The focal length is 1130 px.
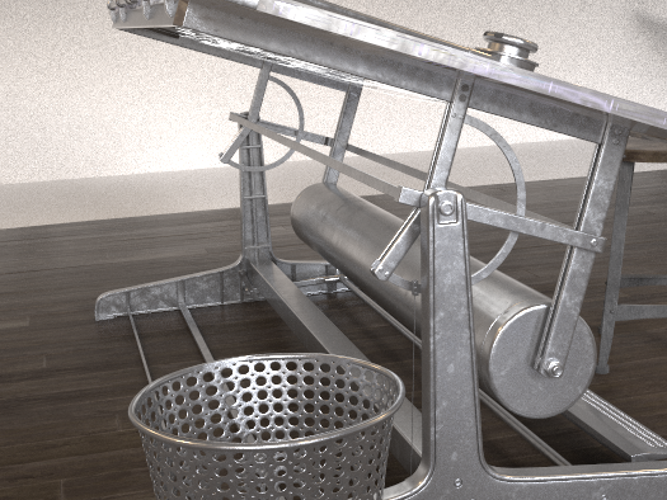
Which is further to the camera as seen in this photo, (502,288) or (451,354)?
(502,288)

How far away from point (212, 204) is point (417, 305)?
127 inches

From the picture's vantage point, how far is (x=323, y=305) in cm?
338

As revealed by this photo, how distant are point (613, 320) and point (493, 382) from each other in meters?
0.84

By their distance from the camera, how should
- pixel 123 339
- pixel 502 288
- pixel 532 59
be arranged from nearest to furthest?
pixel 502 288 < pixel 123 339 < pixel 532 59

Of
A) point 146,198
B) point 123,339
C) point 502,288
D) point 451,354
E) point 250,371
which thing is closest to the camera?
point 250,371

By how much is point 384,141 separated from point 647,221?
9.06 feet

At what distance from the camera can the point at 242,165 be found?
332cm

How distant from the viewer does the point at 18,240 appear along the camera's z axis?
15.3ft

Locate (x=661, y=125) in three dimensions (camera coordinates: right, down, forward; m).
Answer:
(0.47, -0.18, 1.60)

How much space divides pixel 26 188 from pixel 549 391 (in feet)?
15.8

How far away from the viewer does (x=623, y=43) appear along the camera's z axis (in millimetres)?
7204

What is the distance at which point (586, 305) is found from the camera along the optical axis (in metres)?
3.23

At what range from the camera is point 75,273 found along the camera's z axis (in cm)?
398

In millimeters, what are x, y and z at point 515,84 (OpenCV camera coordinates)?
(250, -228, 1529)

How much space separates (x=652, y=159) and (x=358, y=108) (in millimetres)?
4407

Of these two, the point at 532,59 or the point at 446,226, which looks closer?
the point at 446,226

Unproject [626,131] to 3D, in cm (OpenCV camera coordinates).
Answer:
(48, -19, 182)

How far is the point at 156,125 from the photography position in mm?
6570

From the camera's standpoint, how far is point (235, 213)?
503 cm

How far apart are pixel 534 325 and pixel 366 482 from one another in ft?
1.93

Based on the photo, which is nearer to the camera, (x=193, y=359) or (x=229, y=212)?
(x=193, y=359)

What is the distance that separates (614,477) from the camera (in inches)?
73.3
